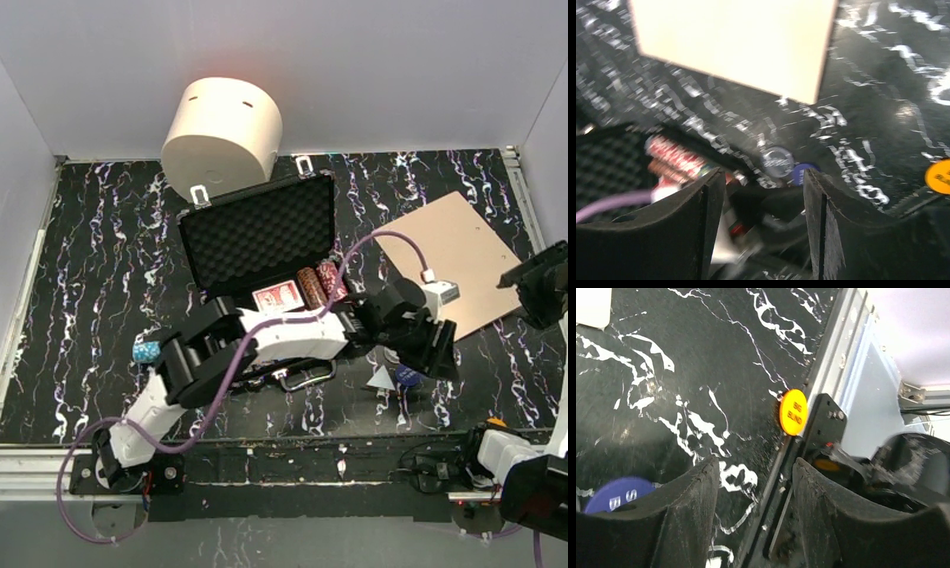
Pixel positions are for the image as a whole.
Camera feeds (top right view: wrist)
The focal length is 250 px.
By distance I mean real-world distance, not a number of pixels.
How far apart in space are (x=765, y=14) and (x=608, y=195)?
16.64 inches

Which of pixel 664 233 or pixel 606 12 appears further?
pixel 606 12

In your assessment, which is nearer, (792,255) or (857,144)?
(792,255)

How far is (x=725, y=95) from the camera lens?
389mm

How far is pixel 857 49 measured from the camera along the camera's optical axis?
279 mm

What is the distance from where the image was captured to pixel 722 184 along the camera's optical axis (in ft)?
0.47

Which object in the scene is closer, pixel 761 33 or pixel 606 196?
pixel 761 33

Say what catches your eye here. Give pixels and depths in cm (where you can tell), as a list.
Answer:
- clear disc [777, 160]
- tan board [737, 41]: 33.8 cm

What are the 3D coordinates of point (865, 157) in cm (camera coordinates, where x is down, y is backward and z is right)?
(2.3, -32.7, 13.5)

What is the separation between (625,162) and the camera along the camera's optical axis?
18.56 inches

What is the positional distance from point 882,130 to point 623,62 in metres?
0.44

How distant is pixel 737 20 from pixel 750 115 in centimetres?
13.1

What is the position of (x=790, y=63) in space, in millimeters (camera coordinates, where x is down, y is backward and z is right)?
(-97, -318, 35)

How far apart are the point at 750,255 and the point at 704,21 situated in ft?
0.97

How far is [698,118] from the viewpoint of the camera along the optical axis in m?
0.43

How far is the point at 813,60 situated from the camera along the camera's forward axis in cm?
30.4

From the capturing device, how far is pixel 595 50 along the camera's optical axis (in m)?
0.48

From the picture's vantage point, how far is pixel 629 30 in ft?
1.39
